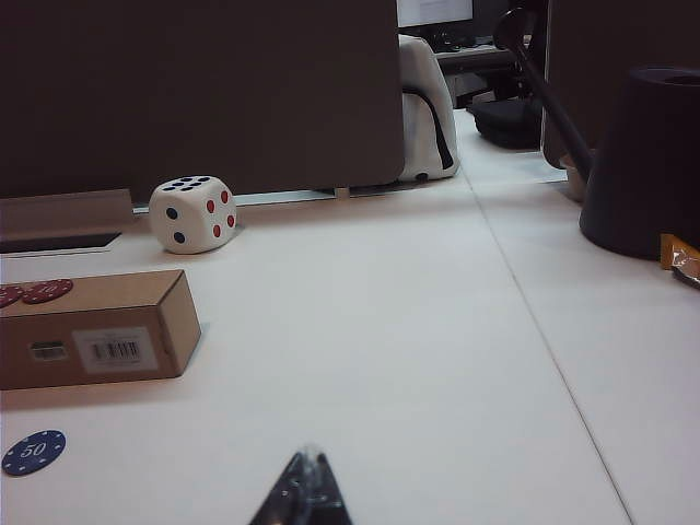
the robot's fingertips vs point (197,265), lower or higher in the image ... lower
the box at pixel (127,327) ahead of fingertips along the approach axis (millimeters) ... 236
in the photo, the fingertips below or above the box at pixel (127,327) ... below
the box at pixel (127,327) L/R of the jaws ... left
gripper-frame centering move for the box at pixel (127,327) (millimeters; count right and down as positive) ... (-172, 163)
